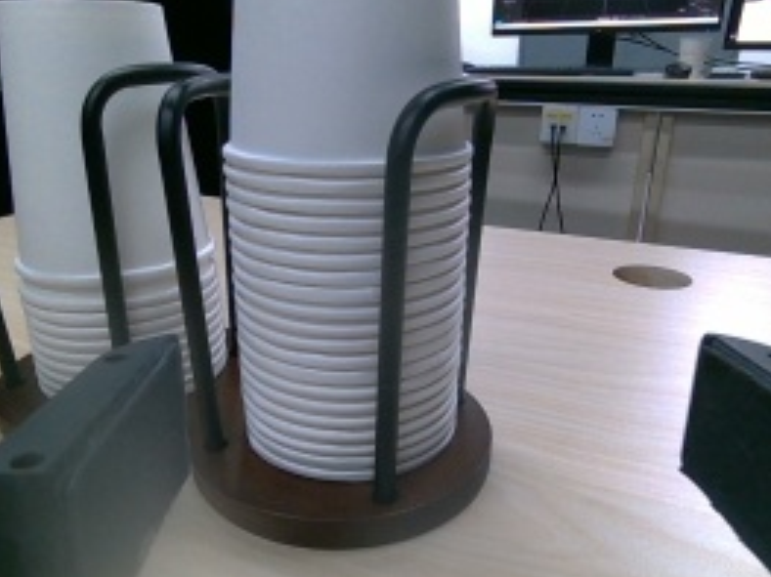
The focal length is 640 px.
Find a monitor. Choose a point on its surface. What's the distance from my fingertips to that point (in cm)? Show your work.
Where the fingertips would meet: pixel (430, 364), depth ~ 11.2 cm
Monitor: pixel (602, 7), depth ~ 175.5 cm
Forward = object depth - fingertip depth = 175.5 - 11.2 = 164.3 cm
Right of the fingertips ~ 60.7 cm
Down from the fingertips ~ -89.2 cm
Straight-line distance = sqrt(forward**2 + right**2 + down**2) = sqrt(164.3**2 + 60.7**2 + (-89.2)**2) = 196.6 cm
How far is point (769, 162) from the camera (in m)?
1.423
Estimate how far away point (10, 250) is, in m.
0.489
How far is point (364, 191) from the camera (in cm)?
16.5
